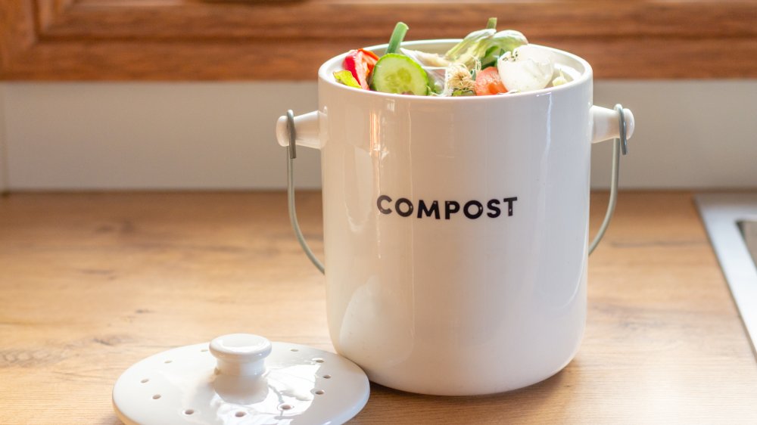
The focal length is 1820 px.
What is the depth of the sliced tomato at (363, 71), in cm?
118.6
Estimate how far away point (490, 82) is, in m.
1.167
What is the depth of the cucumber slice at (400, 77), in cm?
115.8
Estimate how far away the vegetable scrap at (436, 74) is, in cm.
117.3
